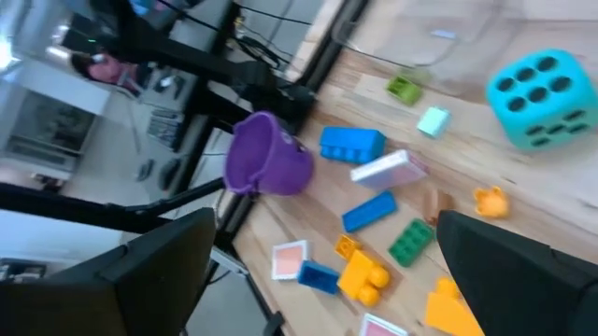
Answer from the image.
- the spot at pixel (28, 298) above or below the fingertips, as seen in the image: below
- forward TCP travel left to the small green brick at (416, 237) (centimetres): 26
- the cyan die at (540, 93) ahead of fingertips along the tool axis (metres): 0.22
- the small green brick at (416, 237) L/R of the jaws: right
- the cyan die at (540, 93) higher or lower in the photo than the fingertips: higher
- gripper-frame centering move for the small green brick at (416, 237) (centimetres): right 15, down 18
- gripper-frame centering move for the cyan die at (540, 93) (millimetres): right 238, up 20
